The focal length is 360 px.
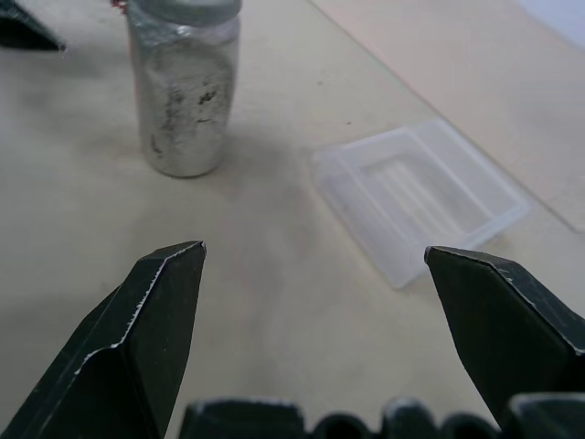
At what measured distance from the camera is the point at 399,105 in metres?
0.33

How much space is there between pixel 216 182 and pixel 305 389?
0.424 feet

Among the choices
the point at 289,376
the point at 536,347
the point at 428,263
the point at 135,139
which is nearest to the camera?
the point at 536,347

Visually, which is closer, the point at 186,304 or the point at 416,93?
the point at 186,304

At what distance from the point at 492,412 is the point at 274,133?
0.22 meters

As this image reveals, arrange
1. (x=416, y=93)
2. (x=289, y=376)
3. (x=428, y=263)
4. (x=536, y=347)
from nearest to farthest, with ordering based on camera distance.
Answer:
(x=536, y=347)
(x=428, y=263)
(x=289, y=376)
(x=416, y=93)

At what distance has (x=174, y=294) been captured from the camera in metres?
0.08

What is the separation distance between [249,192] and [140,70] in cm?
9.0

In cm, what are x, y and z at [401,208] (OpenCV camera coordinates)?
(7.8, -0.7, 24.8)

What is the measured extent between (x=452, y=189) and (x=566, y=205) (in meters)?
0.11

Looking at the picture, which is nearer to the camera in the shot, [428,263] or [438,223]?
[428,263]

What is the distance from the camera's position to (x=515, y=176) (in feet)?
0.99

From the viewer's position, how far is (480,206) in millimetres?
268

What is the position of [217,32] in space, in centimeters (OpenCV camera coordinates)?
(-3.3, -8.5, 16.4)

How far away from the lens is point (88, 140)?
21.8cm

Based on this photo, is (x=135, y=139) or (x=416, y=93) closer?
(x=135, y=139)

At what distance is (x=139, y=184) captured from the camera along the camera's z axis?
209 mm

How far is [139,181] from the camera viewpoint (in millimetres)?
210

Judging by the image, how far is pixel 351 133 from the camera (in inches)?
11.25

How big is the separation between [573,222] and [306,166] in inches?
8.62

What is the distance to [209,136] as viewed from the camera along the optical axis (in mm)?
206

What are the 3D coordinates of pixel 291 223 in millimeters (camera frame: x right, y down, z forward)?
(2, 3, 221)

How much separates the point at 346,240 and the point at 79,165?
0.16m
